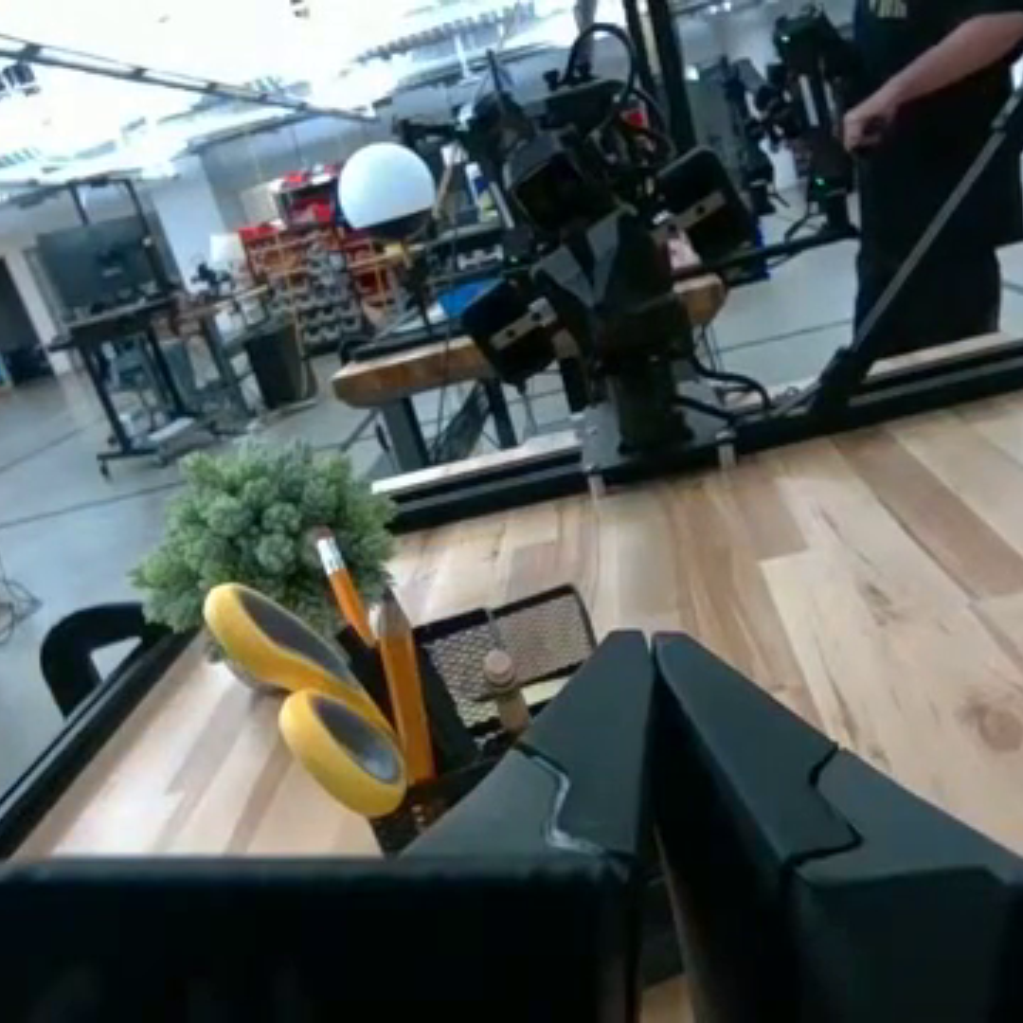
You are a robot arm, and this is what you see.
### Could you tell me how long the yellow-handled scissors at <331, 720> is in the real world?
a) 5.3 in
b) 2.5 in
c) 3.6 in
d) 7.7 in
b) 2.5 in

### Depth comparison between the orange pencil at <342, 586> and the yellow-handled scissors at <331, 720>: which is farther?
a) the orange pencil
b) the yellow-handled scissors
a) the orange pencil

